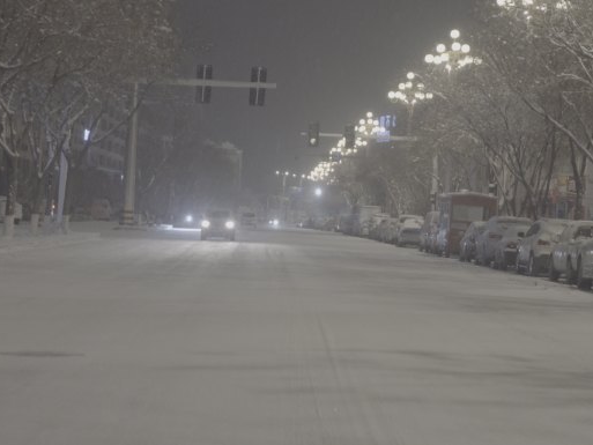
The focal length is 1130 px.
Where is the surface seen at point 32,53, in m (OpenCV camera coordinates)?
(-7.94, -5.08, 33.75)

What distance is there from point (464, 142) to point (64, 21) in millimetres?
28506

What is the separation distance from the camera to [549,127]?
4477 centimetres

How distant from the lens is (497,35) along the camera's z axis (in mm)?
38112

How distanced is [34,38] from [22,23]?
191cm

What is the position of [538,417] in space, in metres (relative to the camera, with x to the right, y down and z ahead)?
(2.00, 1.62, 9.37)

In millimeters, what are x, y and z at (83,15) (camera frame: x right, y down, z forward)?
(-6135, -5969, 32352)

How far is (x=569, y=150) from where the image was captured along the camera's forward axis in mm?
50567

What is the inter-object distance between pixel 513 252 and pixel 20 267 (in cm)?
1758

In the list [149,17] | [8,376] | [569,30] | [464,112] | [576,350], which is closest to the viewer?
[8,376]

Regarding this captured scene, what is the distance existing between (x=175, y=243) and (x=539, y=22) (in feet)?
78.8

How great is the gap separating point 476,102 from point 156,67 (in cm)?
1329

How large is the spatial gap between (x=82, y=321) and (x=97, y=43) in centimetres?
2102

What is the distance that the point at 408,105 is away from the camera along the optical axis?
61.2 m

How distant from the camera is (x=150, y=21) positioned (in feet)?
121

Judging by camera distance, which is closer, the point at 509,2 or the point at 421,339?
the point at 421,339

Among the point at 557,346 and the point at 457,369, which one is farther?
the point at 557,346

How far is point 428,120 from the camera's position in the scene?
5508 cm

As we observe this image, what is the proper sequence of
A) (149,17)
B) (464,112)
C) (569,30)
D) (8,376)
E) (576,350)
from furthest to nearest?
(464,112)
(149,17)
(569,30)
(576,350)
(8,376)

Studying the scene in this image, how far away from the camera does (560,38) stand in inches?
1168

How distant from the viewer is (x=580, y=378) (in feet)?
38.7

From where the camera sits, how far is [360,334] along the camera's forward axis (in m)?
15.2

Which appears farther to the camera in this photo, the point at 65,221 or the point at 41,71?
the point at 65,221
